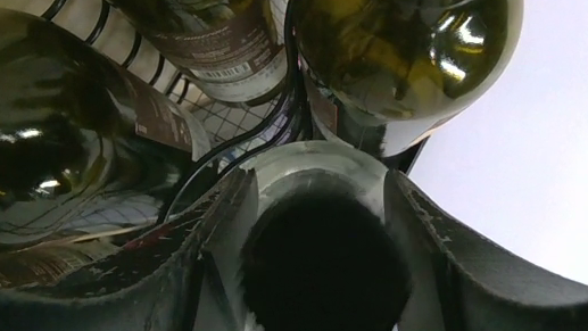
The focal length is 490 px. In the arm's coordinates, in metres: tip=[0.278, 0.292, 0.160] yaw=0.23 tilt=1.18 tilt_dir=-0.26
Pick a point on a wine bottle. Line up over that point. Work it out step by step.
Wine bottle: at (9, 135)
Going straight down, the gripper lands at: (80, 59)
Offset right in the picture ≈ -0.028 m
Offset up in the picture ≈ 0.020 m (measured in the arm's xy plane; from this camera angle, the point appears below the landing spot)
Picture right, in the arm's axes = (cos(yaw), sin(yaw)) = (cos(0.23), sin(0.23)) = (0.974, 0.228)
Picture up, in the arm's axes = (-sin(yaw), cos(yaw)) = (-0.228, 0.974)
Move = offset right × picture right + offset up × picture up = -0.028 × (0.974, 0.228) + 0.020 × (-0.228, 0.974) = (-0.032, 0.013) m
New position = tip + move = (0.278, 0.292) + (-0.032, 0.013) = (0.246, 0.305) m
Distance to move = √((-0.032)² + 0.013²) = 0.035 m
Lined up already (within 0.02 m)? 0.035 ≥ 0.02, so no
